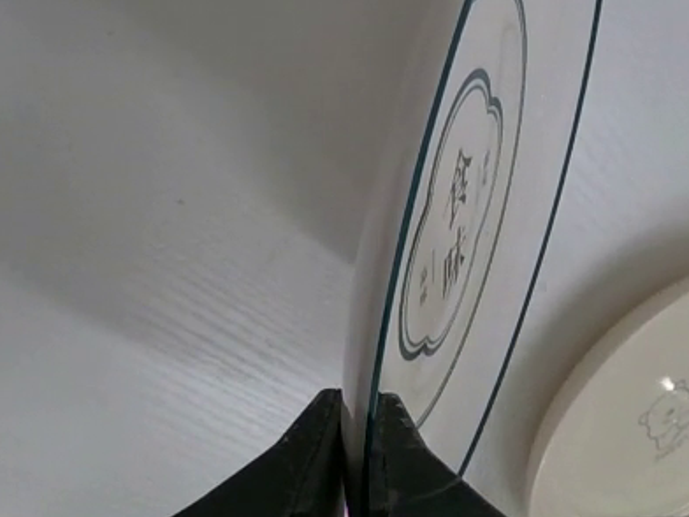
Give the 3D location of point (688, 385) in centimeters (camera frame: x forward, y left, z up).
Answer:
(32.1, -16.8, -6.2)

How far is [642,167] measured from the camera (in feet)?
0.86

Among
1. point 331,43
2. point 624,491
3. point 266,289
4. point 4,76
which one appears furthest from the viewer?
point 624,491

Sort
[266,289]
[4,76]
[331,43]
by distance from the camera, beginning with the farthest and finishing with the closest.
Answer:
[266,289] → [331,43] → [4,76]

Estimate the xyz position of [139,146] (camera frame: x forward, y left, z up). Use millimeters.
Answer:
(202, 58, 31)

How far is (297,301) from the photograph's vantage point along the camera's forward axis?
0.23 metres

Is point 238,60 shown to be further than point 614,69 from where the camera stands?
No

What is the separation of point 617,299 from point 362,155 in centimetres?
13.6

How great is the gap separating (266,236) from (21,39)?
84 millimetres

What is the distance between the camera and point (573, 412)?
11.83 inches

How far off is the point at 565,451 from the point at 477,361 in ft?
0.30

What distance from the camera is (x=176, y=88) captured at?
0.652 ft

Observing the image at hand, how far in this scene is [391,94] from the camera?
0.22 m

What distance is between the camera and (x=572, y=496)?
32.5 cm

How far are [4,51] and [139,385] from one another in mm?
108

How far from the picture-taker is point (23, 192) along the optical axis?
7.77 inches

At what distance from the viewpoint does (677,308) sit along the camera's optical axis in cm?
29.3

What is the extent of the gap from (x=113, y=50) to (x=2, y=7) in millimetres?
26

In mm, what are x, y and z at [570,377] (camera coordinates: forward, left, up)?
(287, -97, -51)

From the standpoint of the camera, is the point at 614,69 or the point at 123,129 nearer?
the point at 123,129

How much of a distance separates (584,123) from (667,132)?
4.0 centimetres

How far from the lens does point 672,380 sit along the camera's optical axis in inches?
12.41
